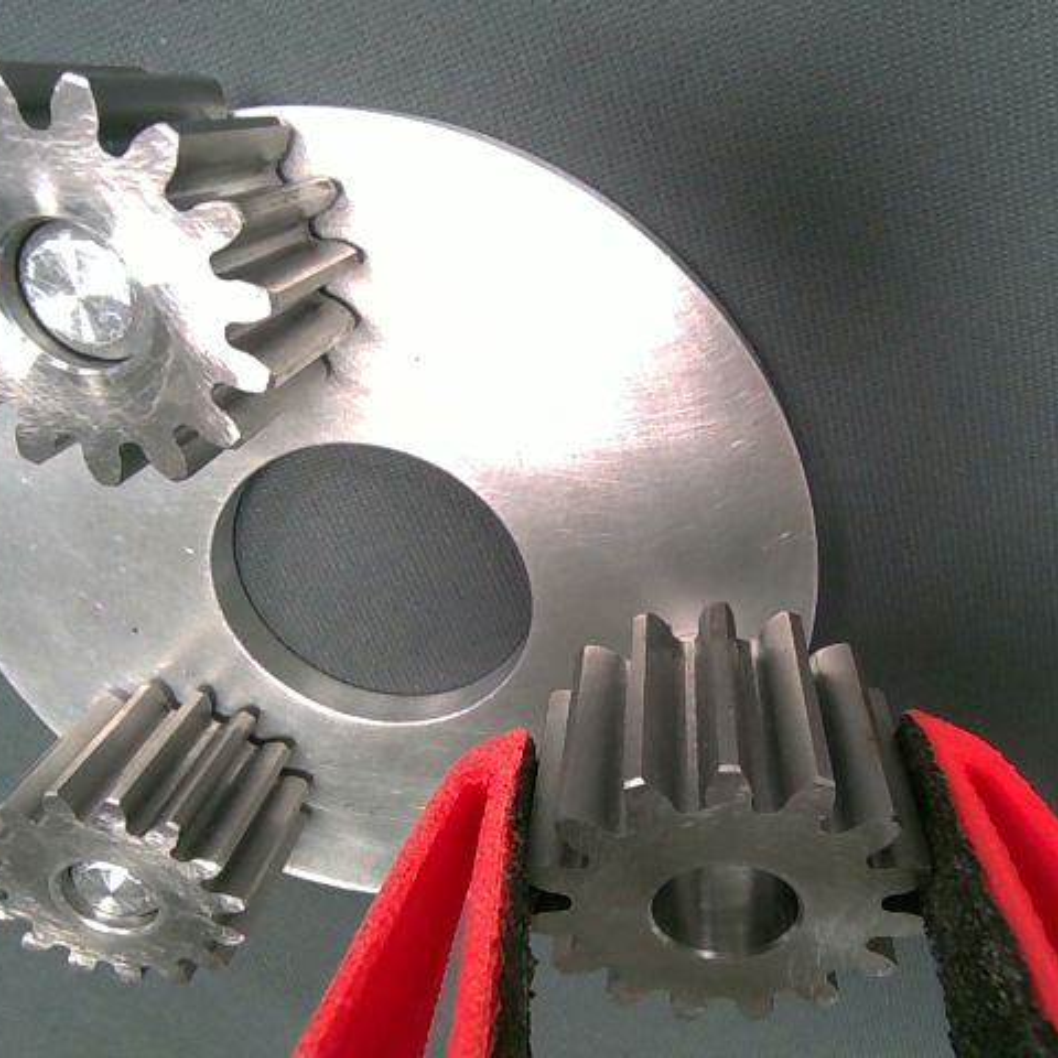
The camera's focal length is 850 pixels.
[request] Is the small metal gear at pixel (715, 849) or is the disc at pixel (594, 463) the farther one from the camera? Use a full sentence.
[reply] Between the small metal gear at pixel (715, 849) and the disc at pixel (594, 463), the more distant from the lens is the disc.
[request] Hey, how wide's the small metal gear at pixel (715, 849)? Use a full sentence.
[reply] Side to side, the width of the small metal gear at pixel (715, 849) is about 3.8 centimeters.
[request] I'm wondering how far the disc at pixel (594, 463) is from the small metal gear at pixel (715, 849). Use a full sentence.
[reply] The direct distance between the small metal gear at pixel (715, 849) and the disc at pixel (594, 463) works out to 5.8 centimeters.
